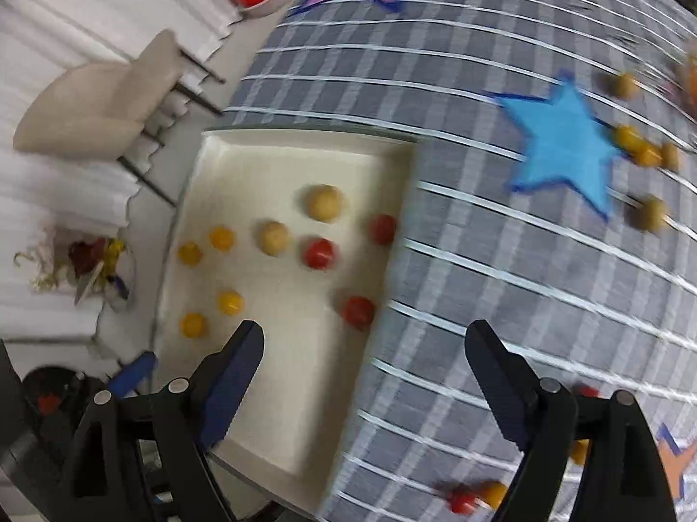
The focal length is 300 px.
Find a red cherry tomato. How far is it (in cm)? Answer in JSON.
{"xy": [321, 253], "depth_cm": 19.9}
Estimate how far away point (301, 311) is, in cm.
21.6
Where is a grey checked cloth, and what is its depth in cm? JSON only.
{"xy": [610, 307], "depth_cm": 15.1}
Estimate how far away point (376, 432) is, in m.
0.189
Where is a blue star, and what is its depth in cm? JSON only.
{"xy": [569, 148], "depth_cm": 17.5}
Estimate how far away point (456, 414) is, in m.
0.175
